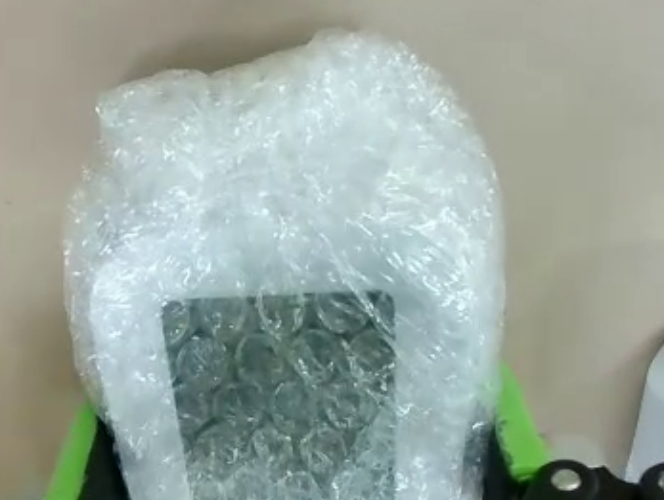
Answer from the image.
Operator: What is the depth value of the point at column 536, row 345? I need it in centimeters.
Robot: 17.8 cm
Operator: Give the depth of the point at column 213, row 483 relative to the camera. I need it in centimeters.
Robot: 12.3 cm
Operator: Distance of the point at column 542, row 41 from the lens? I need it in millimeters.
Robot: 150 mm
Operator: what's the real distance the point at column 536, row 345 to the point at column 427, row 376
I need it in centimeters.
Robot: 7.2 cm
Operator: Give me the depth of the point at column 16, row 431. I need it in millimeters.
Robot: 187 mm
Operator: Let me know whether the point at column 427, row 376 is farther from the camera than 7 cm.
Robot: yes
